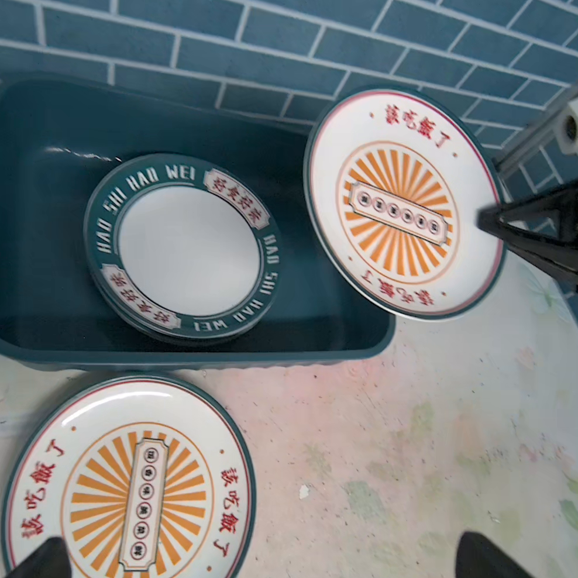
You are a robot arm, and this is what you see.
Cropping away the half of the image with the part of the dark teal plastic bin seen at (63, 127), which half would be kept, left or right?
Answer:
right
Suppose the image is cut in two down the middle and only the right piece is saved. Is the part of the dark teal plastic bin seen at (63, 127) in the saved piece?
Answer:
no
